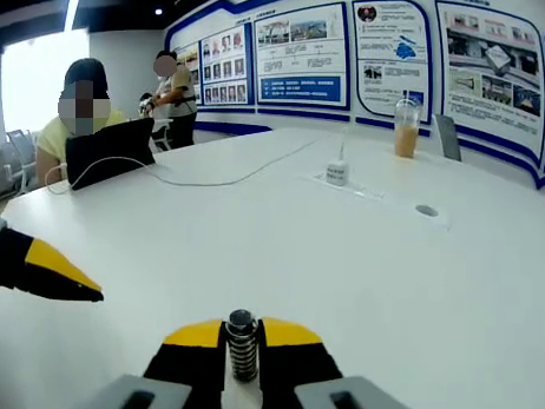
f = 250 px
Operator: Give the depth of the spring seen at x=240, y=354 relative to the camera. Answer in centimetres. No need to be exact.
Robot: 11
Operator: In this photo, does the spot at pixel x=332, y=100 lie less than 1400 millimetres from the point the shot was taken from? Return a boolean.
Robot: false
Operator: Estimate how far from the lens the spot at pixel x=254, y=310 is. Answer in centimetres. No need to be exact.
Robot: 18
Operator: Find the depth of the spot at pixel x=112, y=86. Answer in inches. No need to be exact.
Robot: 134
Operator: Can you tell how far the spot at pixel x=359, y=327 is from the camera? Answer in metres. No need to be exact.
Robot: 0.16
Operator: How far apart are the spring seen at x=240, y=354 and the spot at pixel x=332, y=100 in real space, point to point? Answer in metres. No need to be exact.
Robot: 2.40
